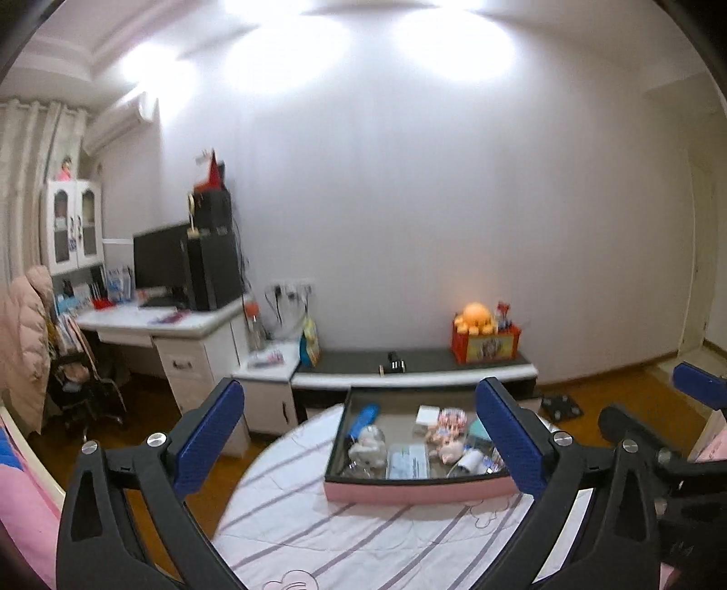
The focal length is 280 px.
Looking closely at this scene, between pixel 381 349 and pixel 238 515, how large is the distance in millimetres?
1290

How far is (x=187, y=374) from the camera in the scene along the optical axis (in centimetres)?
105.3

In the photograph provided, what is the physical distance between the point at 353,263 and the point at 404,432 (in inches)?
42.03

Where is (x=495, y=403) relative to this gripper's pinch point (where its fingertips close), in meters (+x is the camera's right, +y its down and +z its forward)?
(0.053, 0.005, -0.038)

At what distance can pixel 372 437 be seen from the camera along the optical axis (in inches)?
15.14

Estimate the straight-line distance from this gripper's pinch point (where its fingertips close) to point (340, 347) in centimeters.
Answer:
143.5

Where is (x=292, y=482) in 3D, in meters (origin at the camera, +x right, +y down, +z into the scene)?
(-0.097, 0.275, 0.346)

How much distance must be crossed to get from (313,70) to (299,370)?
1.65m

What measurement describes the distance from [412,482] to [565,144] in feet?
6.14

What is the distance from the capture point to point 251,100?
1.24m

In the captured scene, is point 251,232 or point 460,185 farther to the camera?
point 251,232

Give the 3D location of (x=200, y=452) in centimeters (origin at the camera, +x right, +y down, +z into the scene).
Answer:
(-5.2, 5.2, 7.3)

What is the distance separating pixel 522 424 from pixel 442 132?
4.974 ft

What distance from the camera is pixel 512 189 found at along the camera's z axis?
4.136 ft

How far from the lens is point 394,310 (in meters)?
1.47

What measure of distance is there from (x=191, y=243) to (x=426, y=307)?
4.010 ft

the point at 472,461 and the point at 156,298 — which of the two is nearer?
the point at 472,461

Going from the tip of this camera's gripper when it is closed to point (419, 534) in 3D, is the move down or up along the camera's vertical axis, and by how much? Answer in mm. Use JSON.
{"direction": "down", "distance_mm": 257}

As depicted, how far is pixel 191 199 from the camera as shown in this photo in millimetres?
1098

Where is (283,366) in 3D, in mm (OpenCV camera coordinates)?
(-355, 323, 1291)

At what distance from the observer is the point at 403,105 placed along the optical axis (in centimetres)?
120.5

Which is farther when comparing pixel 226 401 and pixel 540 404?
pixel 540 404

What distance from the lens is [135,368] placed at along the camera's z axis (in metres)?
1.84

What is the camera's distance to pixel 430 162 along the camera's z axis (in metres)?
1.27

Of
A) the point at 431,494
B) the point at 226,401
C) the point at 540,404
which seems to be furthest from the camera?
the point at 540,404

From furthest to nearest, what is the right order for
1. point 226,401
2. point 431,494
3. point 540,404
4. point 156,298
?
point 156,298 → point 540,404 → point 431,494 → point 226,401

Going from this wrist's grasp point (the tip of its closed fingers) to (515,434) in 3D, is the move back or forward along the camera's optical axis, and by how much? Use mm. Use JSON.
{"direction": "back", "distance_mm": 54}
